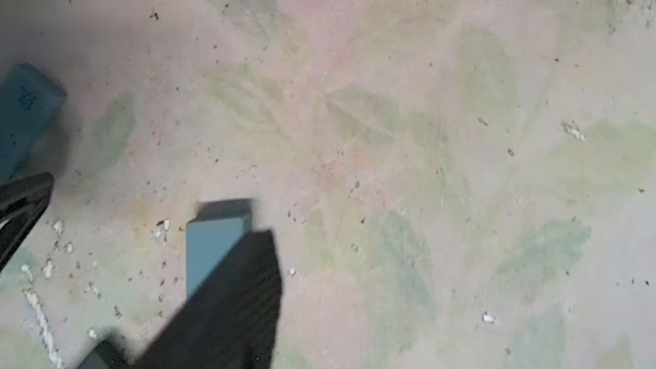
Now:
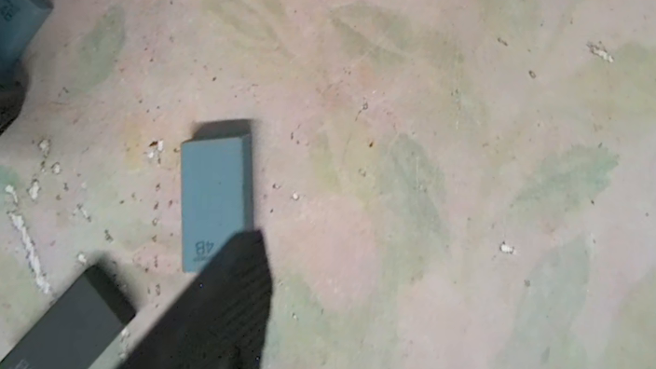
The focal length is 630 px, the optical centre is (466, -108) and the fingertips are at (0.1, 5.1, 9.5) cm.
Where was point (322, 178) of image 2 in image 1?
[317, 254]
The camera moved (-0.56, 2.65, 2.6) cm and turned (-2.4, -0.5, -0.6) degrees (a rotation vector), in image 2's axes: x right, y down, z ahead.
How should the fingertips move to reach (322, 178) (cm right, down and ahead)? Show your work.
Match in image 1: (317, 254)
Lens distortion: small, but non-square pixels can throw off triangulation
Depth: about 25.0 cm
Right of the camera: about -5.7 cm
Down from the camera: about 10.6 cm
From the fingertips = (right, down, depth) - fingertips = (-5.7, 10.6, 25.0) - (0.1, 5.1, 9.5) = (-5.8, 5.5, 15.5) cm
Between the fingers? no
